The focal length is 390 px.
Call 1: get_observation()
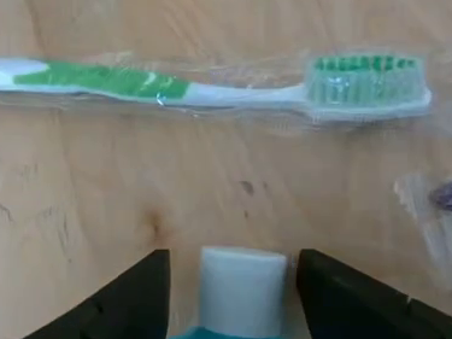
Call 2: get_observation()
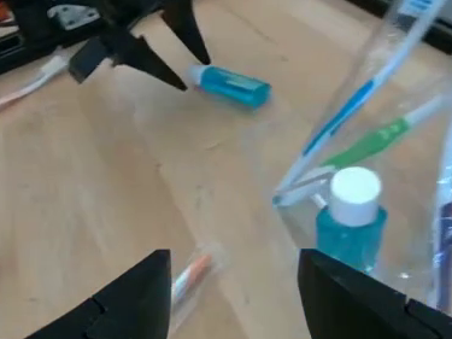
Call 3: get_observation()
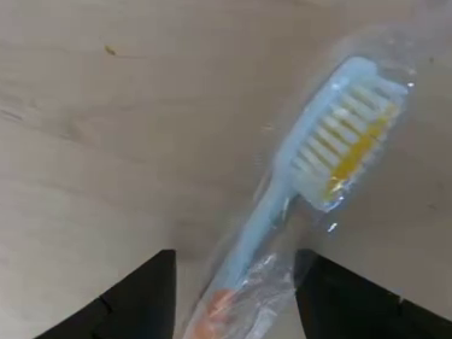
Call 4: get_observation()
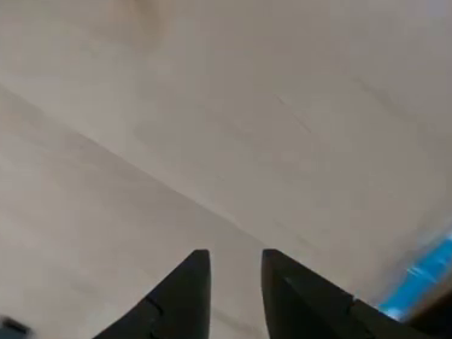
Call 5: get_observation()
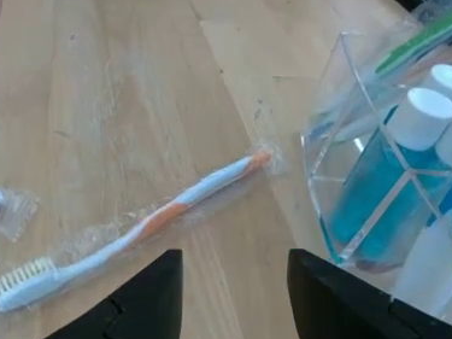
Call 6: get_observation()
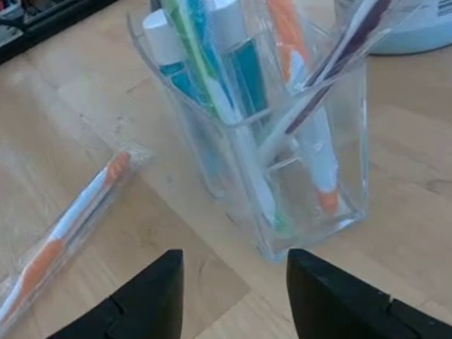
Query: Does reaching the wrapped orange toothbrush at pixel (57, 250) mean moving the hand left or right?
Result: Left.
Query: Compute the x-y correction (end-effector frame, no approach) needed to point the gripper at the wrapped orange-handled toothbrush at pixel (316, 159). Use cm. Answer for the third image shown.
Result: 2 cm to the right / 3 cm up.
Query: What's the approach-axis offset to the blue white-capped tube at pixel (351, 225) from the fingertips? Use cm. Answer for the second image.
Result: 8 cm.
